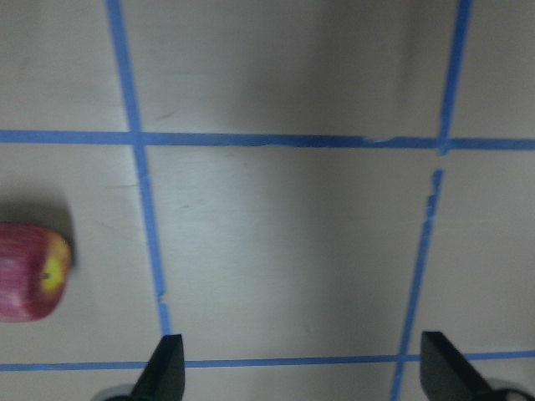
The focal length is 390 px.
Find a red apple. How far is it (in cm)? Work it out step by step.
Location: (34, 252)
Edges: (35, 225), (35, 319)
Size in pixels = 319 - 225 = 94 px
Real size ≈ 7.3 cm
Distance = focal length * real size / size in pixels = 390 * 7.3 / 94 = 30.3 cm
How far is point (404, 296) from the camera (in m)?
0.378
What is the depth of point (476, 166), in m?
0.326
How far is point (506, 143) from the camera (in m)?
0.319
